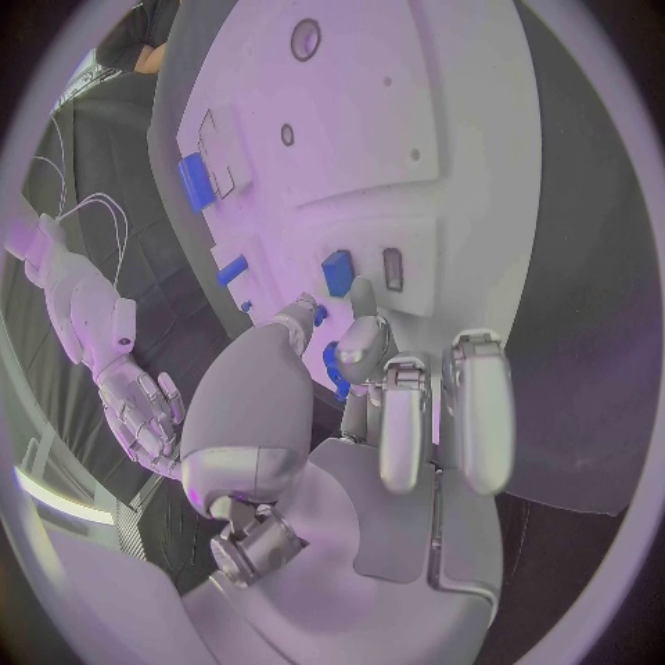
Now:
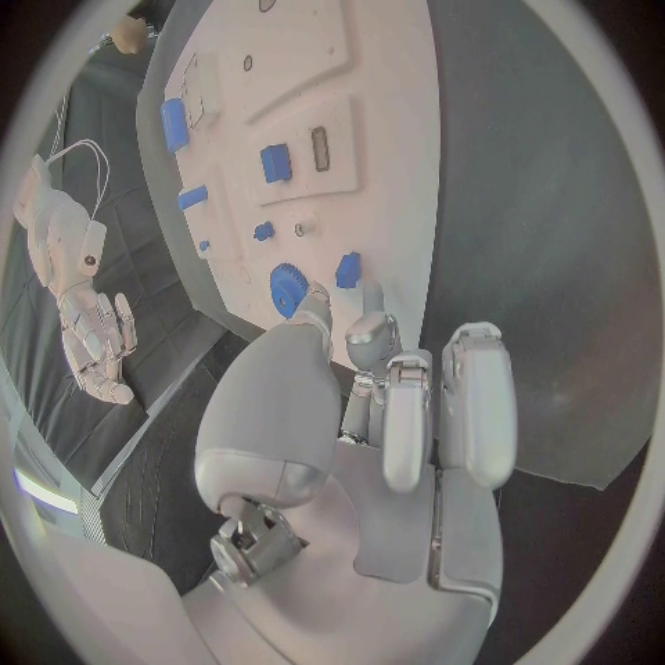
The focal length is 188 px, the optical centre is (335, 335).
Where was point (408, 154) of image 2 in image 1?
[487, 293]
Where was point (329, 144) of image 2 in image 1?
[404, 269]
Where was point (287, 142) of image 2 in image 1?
[350, 249]
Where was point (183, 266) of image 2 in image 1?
[217, 302]
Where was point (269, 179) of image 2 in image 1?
[334, 295]
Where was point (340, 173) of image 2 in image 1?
[414, 299]
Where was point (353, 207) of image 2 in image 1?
[423, 323]
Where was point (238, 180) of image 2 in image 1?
[285, 260]
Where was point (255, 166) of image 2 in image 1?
[307, 256]
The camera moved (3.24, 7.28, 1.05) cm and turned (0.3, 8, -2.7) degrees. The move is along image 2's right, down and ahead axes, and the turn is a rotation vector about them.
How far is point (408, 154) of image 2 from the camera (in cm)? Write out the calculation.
Same point in image 1: (487, 293)
Lens distortion: too large to triangulate
Depth by eye: about 9.0 cm
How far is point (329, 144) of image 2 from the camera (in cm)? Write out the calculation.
Same point in image 1: (404, 269)
Lens distortion: too large to triangulate
Depth by eye: about 10.3 cm
